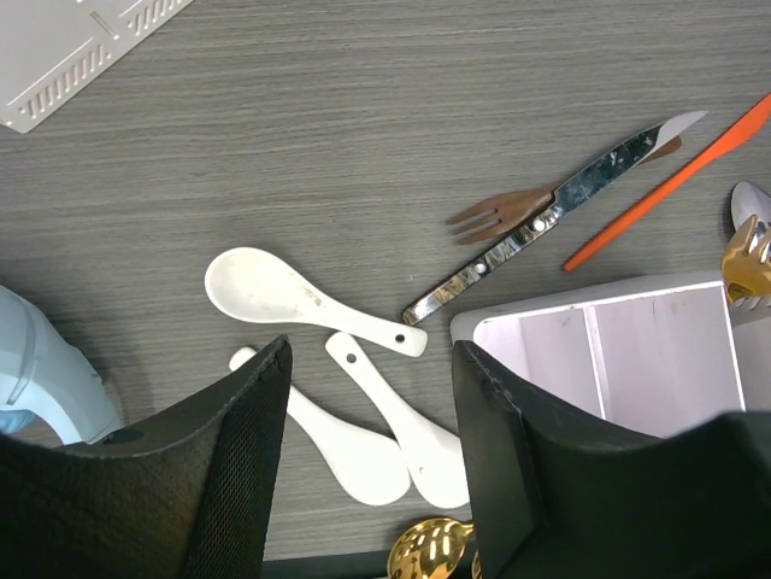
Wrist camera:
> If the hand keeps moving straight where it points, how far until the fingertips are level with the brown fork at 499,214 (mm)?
approx. 148 millimetres
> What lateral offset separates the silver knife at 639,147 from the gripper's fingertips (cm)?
16.5 centimetres right
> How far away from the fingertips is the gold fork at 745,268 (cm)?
approx. 14.7 centimetres
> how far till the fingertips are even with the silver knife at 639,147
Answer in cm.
approx. 17.7 centimetres
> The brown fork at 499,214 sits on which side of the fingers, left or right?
right
